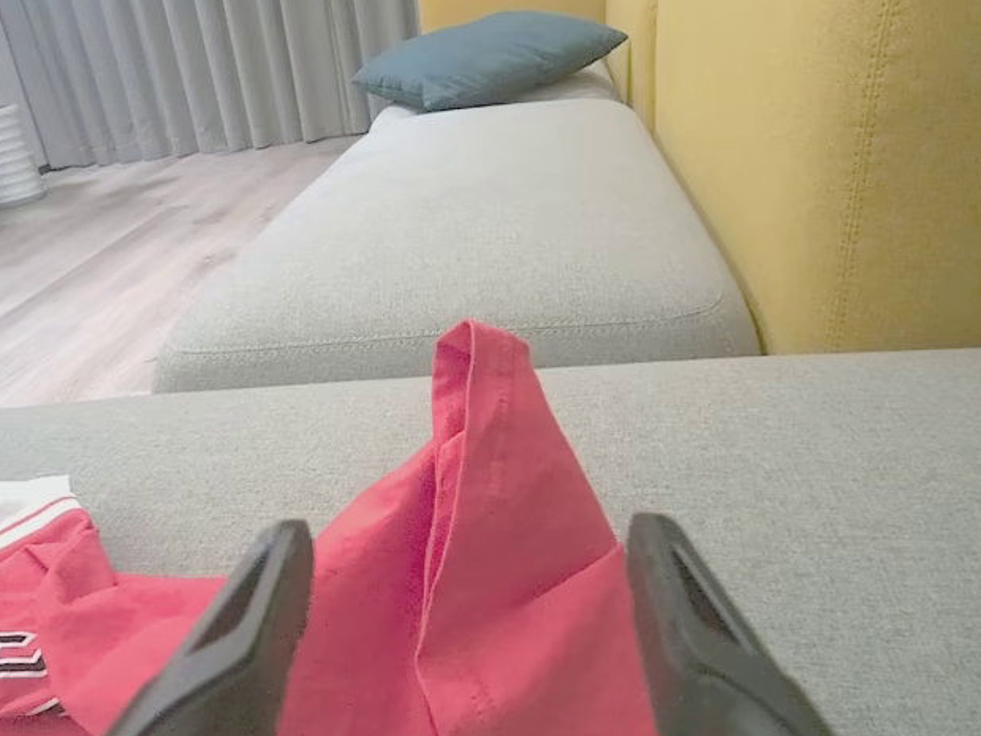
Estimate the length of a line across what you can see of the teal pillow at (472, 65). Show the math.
Real size ~ 53.1 cm
Opposite edges: (374, 94), (606, 26)
Apparent size = sqrt((606 - 374)**2 + (94 - 26)**2) = 242 px
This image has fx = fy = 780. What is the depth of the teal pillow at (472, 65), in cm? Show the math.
Distance = focal length * real size / apparent size = 780 * 53.1 / 242 = 171.1 cm
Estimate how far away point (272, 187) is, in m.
2.902
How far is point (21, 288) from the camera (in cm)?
217.3
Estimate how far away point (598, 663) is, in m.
0.234
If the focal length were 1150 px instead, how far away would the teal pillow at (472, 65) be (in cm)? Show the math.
Distance = focal length * real size / apparent size = 1150 * 53.1 / 242 = 252.3 cm
